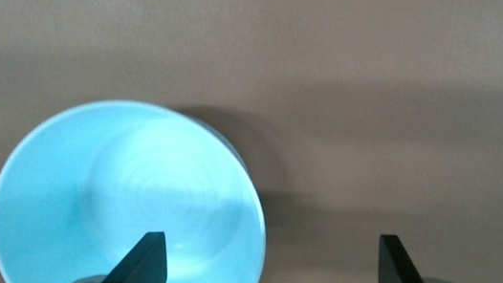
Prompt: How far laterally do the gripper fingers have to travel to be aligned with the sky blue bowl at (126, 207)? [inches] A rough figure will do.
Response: Estimate: 3 inches to the left.

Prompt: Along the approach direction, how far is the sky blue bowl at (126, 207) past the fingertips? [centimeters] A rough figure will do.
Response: The sky blue bowl at (126, 207): 4 centimeters.

